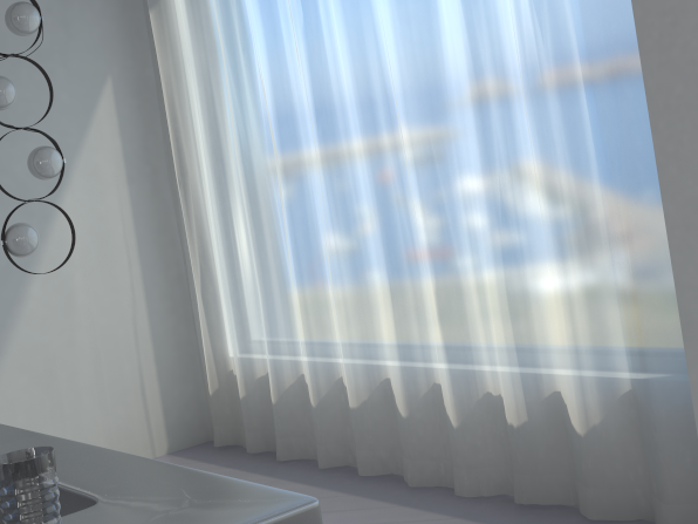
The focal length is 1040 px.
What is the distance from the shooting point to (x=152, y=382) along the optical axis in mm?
5825

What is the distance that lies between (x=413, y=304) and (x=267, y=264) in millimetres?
1039

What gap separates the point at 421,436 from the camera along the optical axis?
443 centimetres

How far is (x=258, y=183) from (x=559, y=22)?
78.7 inches

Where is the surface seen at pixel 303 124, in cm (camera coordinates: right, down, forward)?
(-21, -64, 478)

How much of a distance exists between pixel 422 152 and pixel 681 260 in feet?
4.02

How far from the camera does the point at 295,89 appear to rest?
478cm

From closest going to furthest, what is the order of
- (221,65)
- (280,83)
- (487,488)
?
(487,488), (280,83), (221,65)

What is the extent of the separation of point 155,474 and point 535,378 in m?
2.57

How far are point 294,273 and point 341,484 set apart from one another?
99 cm

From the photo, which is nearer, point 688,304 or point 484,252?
point 688,304

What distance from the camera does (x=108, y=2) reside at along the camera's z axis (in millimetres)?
5748

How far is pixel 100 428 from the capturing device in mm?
5625

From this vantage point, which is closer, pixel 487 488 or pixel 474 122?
pixel 474 122

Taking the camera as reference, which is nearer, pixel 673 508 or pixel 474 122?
pixel 673 508

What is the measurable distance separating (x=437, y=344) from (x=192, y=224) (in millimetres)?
1926

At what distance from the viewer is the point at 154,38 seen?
564 cm

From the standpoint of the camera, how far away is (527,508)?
157 inches

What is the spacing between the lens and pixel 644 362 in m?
3.43

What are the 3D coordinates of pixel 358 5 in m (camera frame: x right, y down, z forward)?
(0.04, -1.08, 4.32)

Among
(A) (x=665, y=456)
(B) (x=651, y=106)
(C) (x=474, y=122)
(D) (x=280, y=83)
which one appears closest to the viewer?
(B) (x=651, y=106)

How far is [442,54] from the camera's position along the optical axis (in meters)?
4.02

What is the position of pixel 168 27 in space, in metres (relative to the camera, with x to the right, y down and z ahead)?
(-0.98, -1.27, 5.57)
